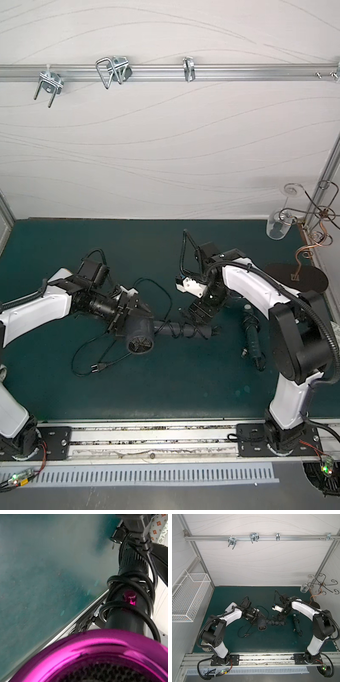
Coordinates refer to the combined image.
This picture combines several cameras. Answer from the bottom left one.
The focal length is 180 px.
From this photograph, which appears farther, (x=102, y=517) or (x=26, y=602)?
(x=102, y=517)

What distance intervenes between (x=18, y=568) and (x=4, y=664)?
13.6 centimetres

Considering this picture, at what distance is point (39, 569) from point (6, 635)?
8.1 cm

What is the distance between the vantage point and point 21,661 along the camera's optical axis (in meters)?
0.286

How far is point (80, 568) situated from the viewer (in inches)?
11.18

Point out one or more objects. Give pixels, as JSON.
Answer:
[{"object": "shiny pink ring", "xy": [45, 679]}, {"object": "cord", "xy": [128, 580]}]

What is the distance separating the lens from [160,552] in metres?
0.175

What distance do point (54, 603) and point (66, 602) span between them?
0.121ft

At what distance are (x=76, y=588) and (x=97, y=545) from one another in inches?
3.02

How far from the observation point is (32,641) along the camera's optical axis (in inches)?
11.03

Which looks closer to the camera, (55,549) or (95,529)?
(55,549)

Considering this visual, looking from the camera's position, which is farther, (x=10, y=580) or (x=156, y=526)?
(x=156, y=526)

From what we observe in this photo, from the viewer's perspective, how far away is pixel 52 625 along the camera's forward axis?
12.23 inches

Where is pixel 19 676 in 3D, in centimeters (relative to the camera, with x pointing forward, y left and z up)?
(6.8, 2.3, -2.7)

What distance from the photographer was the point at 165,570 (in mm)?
180

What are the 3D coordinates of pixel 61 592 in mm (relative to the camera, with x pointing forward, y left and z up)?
(276, 31, 8)

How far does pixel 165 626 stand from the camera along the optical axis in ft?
2.405

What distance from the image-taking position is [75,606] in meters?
0.352
